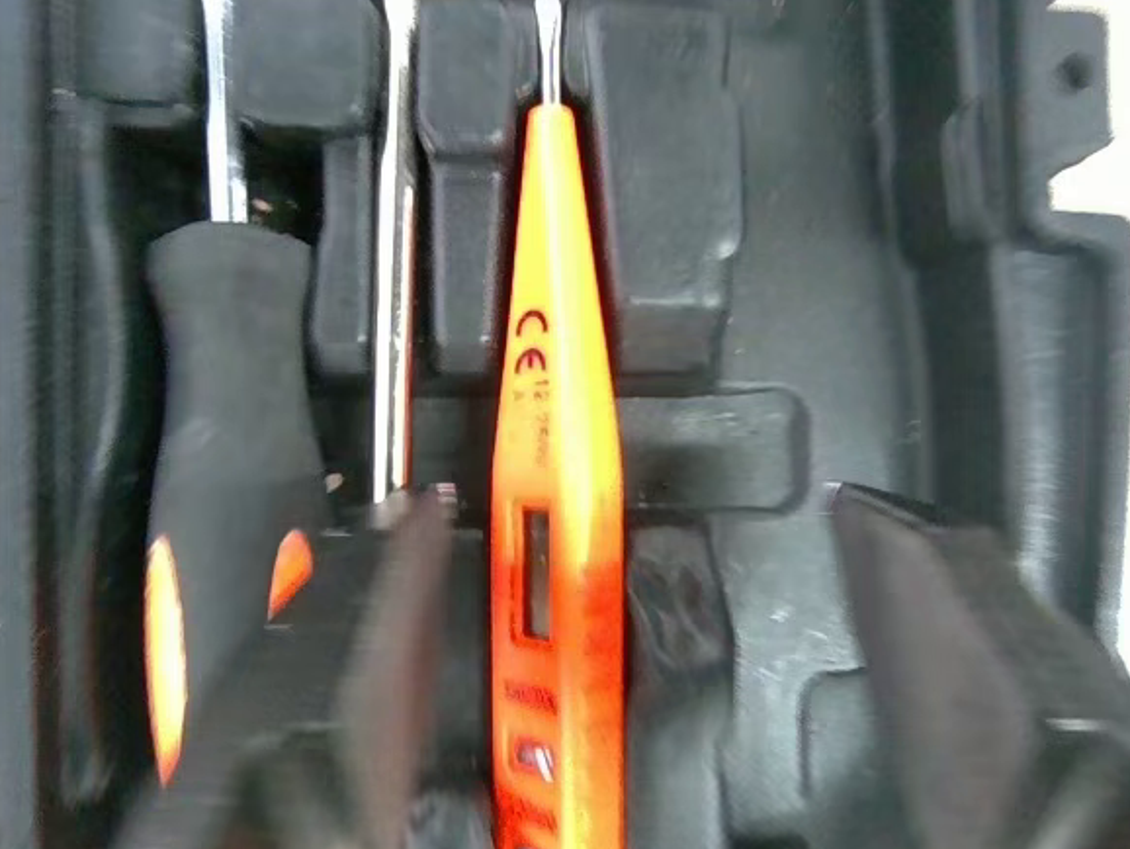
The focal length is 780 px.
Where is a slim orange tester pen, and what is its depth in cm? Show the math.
Location: (560, 546)
Edge pixels: (493, 459), (622, 459)
Span in the image = 622 - 493 = 129 px
Physical span ≈ 1.7 cm
Distance = focal length · physical span / span in the image = 780 · 1.7 / 129 = 10.3 cm
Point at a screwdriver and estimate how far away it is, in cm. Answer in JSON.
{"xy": [225, 488], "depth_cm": 9.4}
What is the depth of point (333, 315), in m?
0.100
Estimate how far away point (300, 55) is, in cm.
9.7
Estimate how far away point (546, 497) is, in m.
0.097
